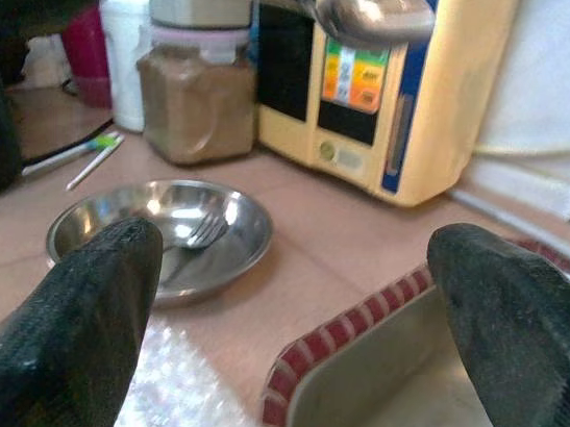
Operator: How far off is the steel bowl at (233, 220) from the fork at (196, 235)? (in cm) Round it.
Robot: It comes to 3 centimetres.
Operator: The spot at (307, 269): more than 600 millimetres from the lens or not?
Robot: no
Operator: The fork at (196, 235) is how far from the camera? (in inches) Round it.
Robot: It's roughly 14 inches from the lens.
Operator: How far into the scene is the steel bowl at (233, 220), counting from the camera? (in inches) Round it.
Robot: That's 14 inches.
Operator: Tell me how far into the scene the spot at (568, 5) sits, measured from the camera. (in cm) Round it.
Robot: The camera is 39 centimetres from the spot at (568, 5).
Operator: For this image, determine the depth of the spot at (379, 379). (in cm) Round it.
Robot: Its depth is about 34 centimetres.
